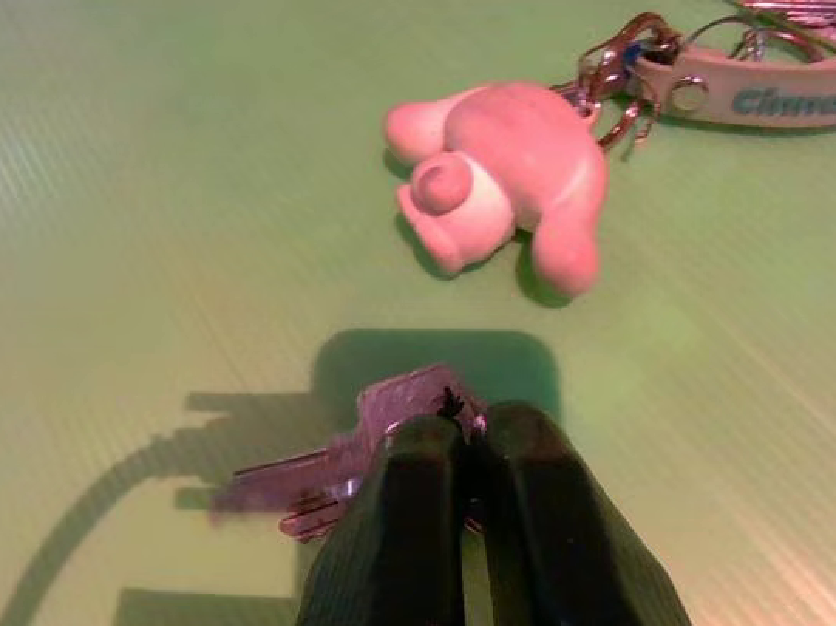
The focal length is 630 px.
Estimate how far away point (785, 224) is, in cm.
12.6
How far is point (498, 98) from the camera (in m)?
0.118
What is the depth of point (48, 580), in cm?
11.2
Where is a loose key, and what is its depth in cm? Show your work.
Location: (323, 466)
Edges: (265, 512), (461, 385)
Apparent size = √((461 − 265)² + (512 − 385)²) = 234 px
Real size ≈ 4.3 cm
Distance from the camera = focal length × real size ÷ apparent size = 630 × 4.3 ÷ 234 = 11.6 cm
